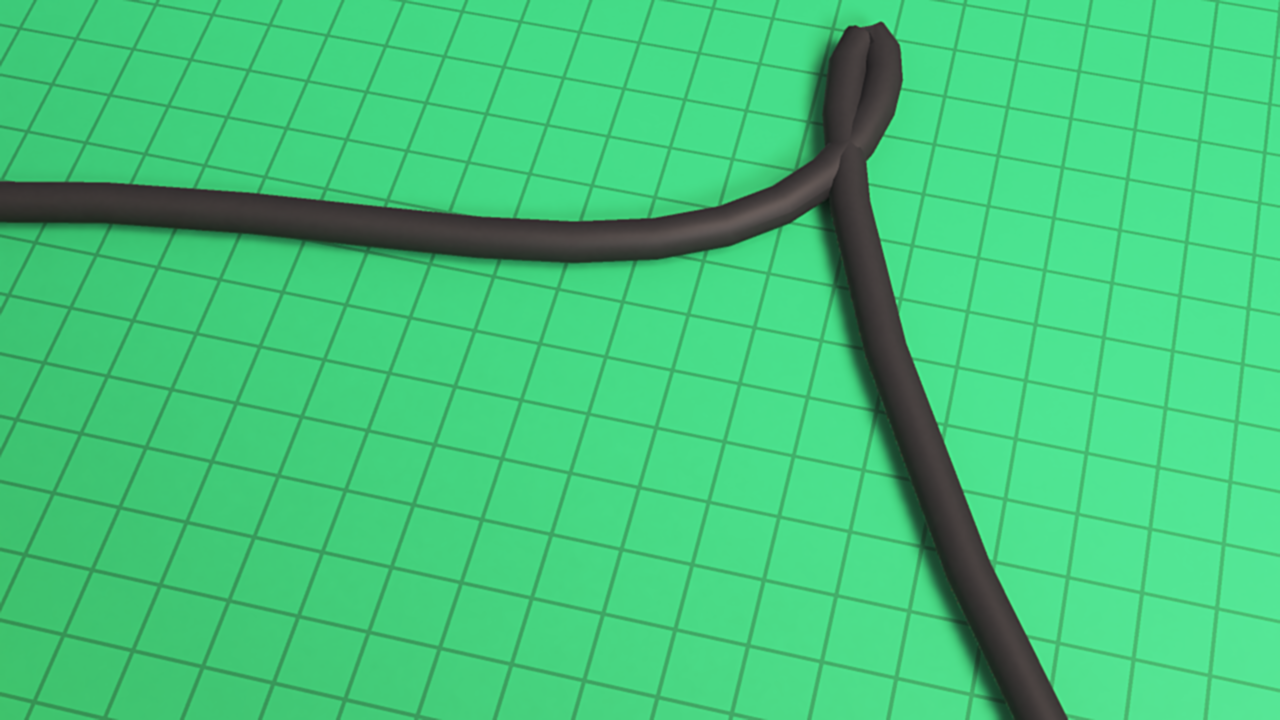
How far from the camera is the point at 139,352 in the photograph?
0.914 feet

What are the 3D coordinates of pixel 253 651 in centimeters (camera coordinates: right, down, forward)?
(-4.9, 3.7, 25.4)

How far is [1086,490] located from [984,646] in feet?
0.096

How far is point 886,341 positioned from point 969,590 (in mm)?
38

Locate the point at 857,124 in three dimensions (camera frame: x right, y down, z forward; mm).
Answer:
(32, -34, 291)

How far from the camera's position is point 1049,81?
302 millimetres

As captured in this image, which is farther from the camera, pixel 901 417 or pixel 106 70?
pixel 106 70

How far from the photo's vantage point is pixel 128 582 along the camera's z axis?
259 millimetres

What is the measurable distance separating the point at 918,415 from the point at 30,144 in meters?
0.138

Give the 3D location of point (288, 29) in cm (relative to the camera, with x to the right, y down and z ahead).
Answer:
(-5.4, -5.1, 31.0)

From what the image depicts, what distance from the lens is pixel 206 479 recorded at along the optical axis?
26.7 centimetres

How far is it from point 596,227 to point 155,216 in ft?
0.207

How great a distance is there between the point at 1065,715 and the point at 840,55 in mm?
106

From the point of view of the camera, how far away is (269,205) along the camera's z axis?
0.285m

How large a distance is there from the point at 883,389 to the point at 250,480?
85 millimetres

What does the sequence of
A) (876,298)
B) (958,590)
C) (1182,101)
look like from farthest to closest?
(1182,101) → (876,298) → (958,590)

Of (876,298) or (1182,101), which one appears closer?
(876,298)

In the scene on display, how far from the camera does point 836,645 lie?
9.95 inches

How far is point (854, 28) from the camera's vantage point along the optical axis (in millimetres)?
301

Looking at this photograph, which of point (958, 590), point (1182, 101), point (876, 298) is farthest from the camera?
point (1182, 101)

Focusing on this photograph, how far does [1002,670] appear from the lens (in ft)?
0.804

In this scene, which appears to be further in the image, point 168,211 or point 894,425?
point 168,211

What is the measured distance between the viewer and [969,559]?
25.2 cm
